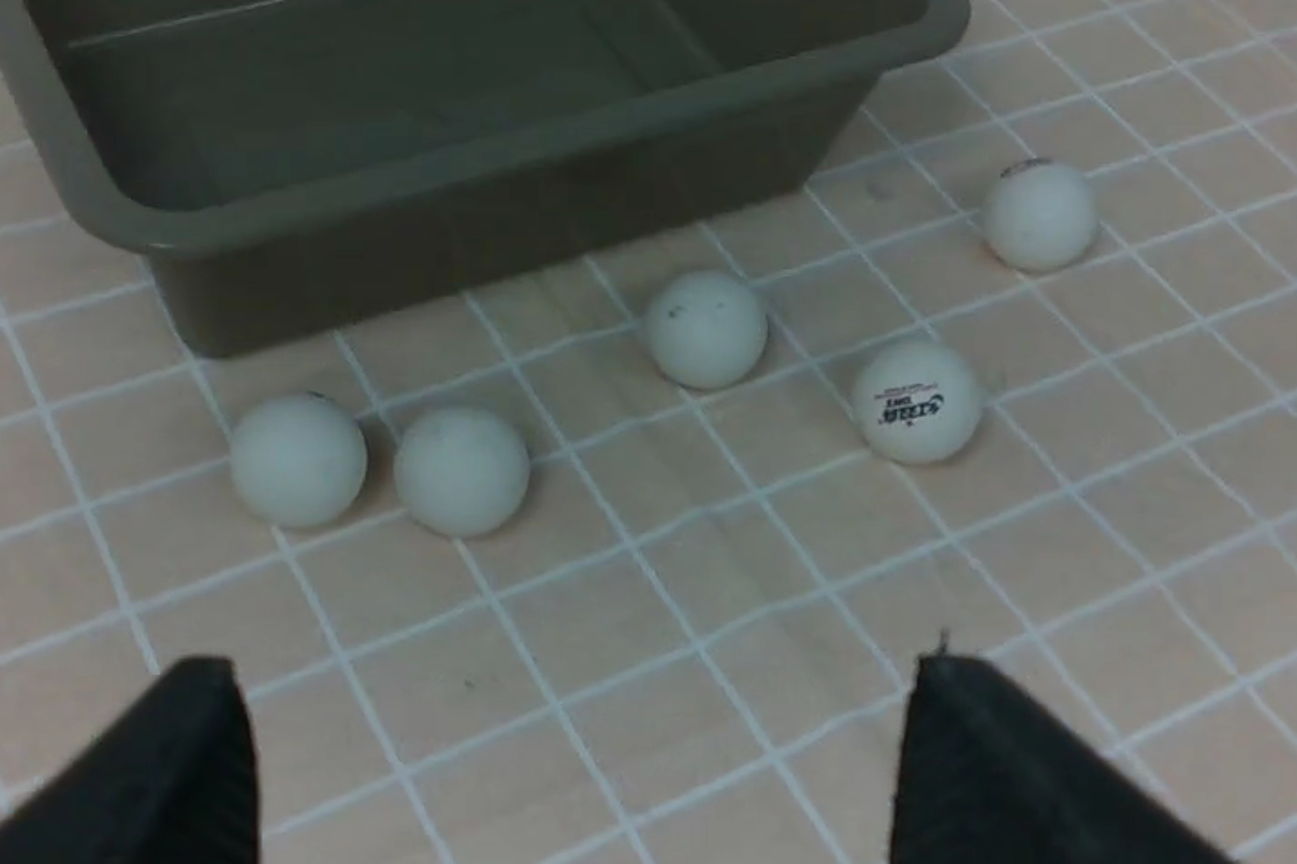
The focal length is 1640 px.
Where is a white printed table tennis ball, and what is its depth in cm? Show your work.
Pixel: (461, 461)
Edge pixels: (398, 446), (523, 496)
Apparent span = √((523 - 398)² + (496 - 446)²) = 135 px
Real span ≈ 3.9 cm
Depth = focal length × real span / apparent span = 1640 × 3.9 / 135 = 47.4 cm
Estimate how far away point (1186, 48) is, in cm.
70.1
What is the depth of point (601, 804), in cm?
44.3
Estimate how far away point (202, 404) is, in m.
0.518
